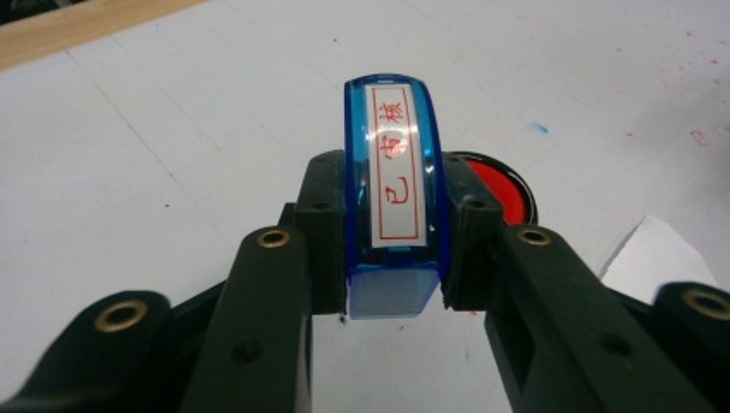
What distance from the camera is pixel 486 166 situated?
0.205 m

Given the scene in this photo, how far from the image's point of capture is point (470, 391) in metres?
0.153

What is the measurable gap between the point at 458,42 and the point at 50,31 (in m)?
0.323

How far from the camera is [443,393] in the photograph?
15.2 cm

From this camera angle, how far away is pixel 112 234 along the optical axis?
18.4 cm

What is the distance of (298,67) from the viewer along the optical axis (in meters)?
0.265

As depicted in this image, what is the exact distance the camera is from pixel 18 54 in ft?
0.890

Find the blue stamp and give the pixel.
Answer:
(393, 195)

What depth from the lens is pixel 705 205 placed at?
214 mm

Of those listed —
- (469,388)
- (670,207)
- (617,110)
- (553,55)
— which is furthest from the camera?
(553,55)

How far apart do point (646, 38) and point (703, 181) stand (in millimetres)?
154

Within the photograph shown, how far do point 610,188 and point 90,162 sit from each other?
299mm

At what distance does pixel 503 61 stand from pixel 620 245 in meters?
0.160

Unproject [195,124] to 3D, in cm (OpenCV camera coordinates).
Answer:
(-10.5, -5.1, 22.9)

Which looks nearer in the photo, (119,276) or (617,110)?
(119,276)

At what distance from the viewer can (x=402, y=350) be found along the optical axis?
6.32 inches

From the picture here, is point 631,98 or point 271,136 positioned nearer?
point 271,136

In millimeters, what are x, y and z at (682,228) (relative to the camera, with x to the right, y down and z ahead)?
(175, 11, 204)
